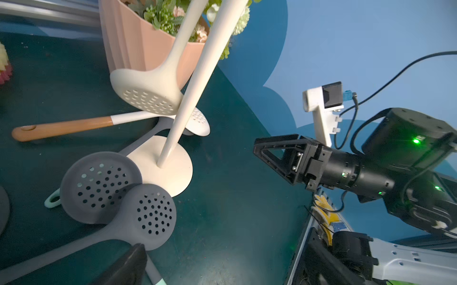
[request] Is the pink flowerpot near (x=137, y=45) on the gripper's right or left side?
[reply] left
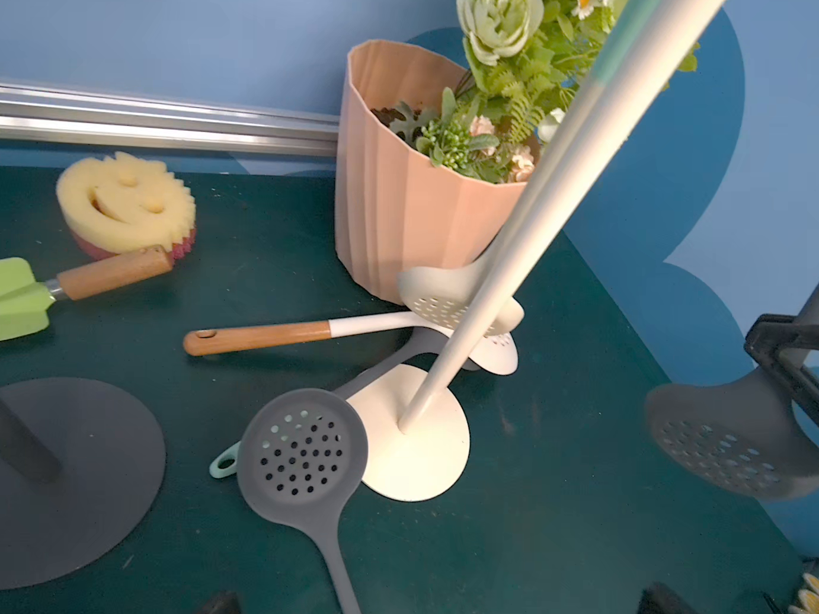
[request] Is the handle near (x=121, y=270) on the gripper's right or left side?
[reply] left
